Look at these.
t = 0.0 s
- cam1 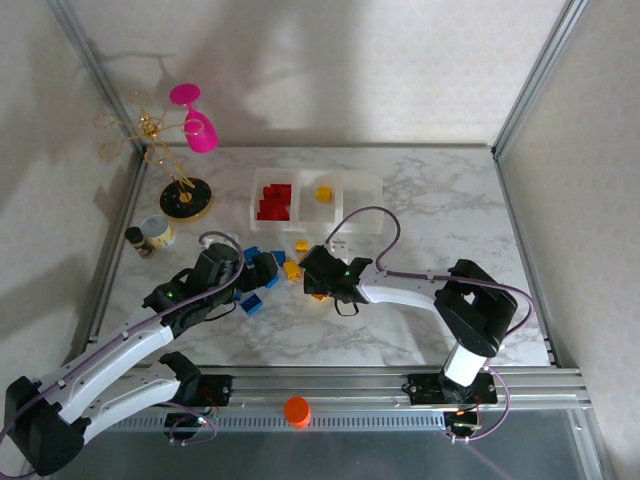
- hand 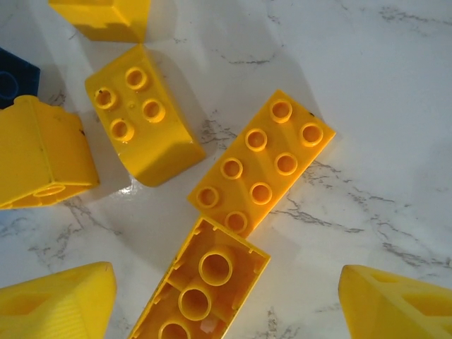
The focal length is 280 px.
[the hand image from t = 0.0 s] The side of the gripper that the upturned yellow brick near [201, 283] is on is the left.
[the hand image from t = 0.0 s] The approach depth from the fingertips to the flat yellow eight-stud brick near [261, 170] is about 0.037m.
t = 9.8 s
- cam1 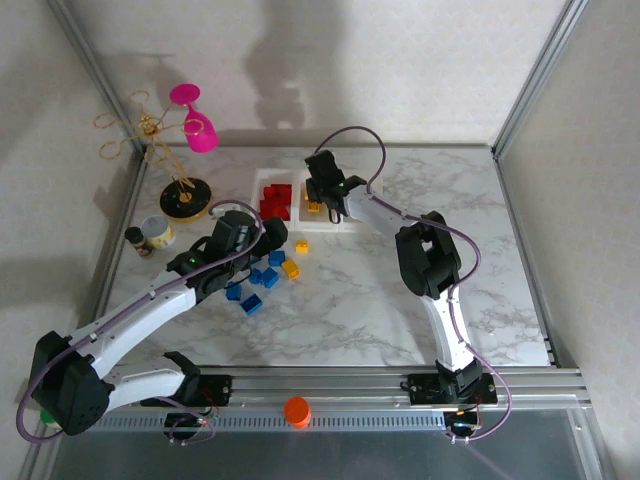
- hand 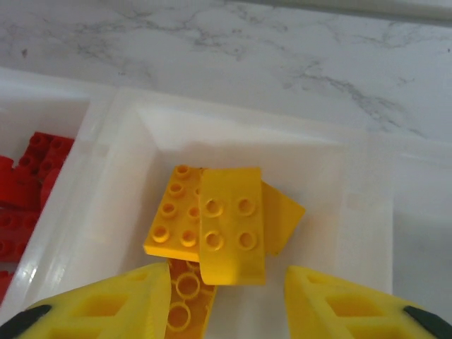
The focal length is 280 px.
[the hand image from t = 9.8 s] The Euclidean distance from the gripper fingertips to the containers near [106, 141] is 0.080m.
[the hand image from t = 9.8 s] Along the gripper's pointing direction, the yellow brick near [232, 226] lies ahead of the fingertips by 0.044m.
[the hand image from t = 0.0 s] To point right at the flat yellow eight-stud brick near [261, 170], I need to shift 0.014m right and 0.023m up.
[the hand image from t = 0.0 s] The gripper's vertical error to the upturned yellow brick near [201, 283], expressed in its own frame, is 0.014m down.
